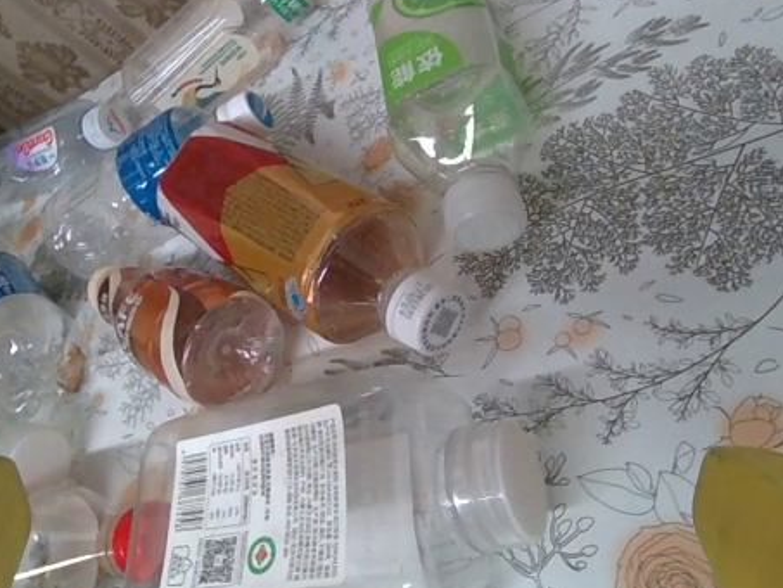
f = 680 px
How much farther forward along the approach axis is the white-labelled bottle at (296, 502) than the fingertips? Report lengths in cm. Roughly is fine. 11 centimeters
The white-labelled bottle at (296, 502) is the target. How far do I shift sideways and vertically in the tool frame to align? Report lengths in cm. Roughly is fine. left by 2 centimeters, then down by 12 centimeters
